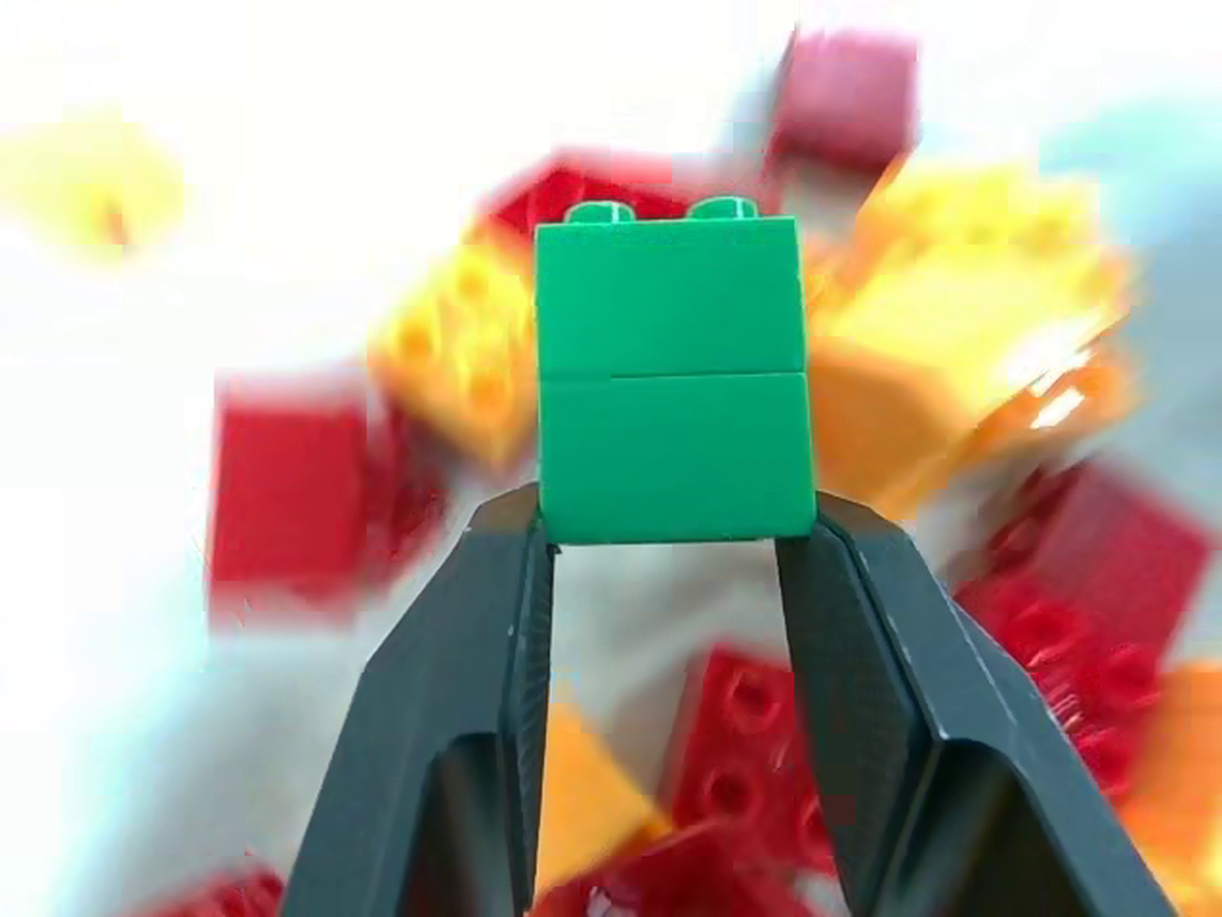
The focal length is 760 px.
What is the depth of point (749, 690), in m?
0.12
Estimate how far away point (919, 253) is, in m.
0.14
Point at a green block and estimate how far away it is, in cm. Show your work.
Pixel: (690, 457)
Edges: (541, 463), (811, 455)
Size in the image = sqrt((811 - 541)**2 + (463 - 455)**2) = 270 px
True size ~ 3.0 cm
Depth = focal length * true size / size in the image = 760 * 3.0 / 270 = 8.4 cm
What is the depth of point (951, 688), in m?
0.06
